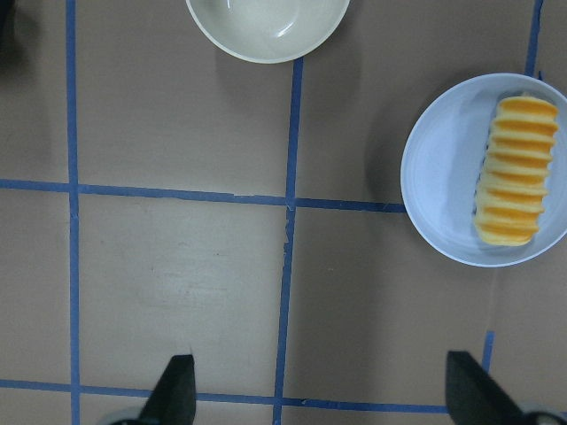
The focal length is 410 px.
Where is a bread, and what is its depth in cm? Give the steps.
Pixel: (510, 189)
Endpoints: (500, 245), (530, 96)
Apparent size = √((530 − 500)² + (245 − 96)²) = 152 px
Real size ≈ 15.0 cm
Depth = focal length × real size ÷ apparent size = 410 × 15.0 ÷ 152 = 40.5 cm
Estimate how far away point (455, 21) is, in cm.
42.5
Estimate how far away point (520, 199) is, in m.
0.41
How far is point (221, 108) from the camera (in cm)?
43.8
